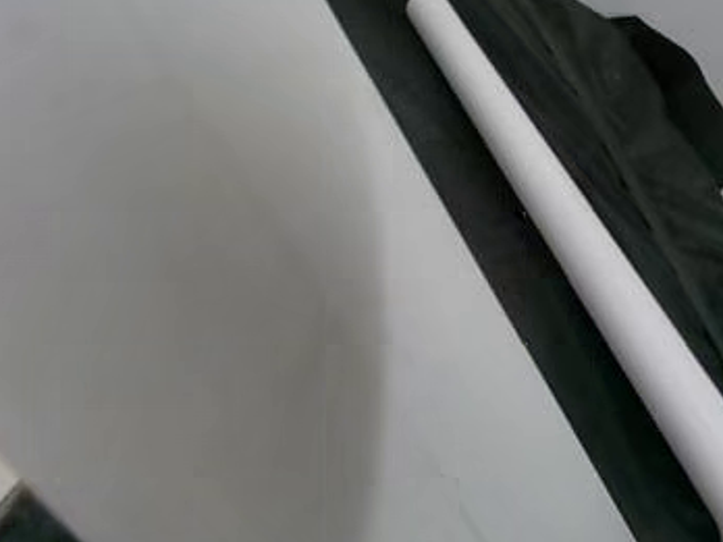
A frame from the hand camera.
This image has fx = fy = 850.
Is distance camera to point (119, 520) smaller than 20 centimetres? Yep.
What's the depth to point (1, 513)? [cm] Round it. Just the number. 7
Along the viewing direction, how far away is point (134, 416)? [cm] Round it. Just the number. 8
Along the viewing direction, how far away is point (23, 397)? [cm] Round it. Just the number. 7
